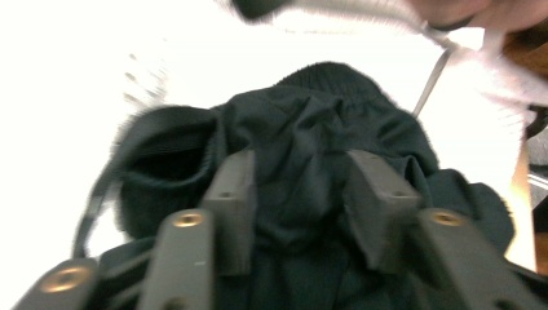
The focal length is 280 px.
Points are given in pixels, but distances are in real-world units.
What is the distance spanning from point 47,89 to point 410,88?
31.0cm

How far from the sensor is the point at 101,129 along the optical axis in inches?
8.09

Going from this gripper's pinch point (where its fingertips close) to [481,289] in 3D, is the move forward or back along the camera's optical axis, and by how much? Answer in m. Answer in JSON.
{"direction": "back", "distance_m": 0.065}

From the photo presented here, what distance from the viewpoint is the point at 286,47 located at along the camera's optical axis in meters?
0.283

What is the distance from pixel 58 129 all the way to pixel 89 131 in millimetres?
22

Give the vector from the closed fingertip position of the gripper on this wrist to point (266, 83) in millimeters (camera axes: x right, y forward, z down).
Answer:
(-16, 136, -72)

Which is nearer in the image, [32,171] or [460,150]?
[32,171]

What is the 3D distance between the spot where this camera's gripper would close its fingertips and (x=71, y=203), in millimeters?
146

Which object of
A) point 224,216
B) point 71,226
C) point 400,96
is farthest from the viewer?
point 400,96

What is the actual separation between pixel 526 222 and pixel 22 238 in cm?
33.7

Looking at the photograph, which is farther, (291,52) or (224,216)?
(291,52)

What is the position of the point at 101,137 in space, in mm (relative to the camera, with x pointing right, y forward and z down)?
(-125, 201, -13)

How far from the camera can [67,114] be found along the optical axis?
8.36 inches

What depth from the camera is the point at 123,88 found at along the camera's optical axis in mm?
233

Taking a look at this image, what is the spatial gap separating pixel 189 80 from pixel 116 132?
0.075 meters

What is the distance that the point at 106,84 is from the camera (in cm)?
23.4

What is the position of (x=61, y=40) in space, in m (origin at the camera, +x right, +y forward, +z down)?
(-0.203, 0.265, -0.109)

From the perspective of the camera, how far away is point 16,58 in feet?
0.803

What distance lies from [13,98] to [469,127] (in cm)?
36.7

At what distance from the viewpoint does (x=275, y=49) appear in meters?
0.280

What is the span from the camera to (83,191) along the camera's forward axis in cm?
17.5

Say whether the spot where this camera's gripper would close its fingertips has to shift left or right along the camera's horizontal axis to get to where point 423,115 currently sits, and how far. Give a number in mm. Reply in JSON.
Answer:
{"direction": "right", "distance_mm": 119}

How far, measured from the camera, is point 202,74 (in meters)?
0.250

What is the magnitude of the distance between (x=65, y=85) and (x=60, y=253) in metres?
0.147

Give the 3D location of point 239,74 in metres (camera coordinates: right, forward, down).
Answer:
(-0.031, 0.254, -0.074)

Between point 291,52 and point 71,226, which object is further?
point 291,52

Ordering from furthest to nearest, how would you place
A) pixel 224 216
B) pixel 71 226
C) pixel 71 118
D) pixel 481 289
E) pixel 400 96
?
pixel 400 96 > pixel 71 118 > pixel 71 226 > pixel 224 216 > pixel 481 289
